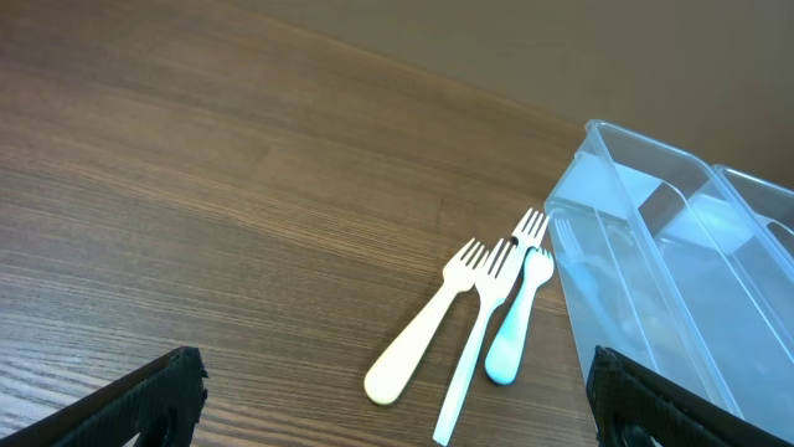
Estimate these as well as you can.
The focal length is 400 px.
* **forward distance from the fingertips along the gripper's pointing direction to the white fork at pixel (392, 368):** 10.8 cm
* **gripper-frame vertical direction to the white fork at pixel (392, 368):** down
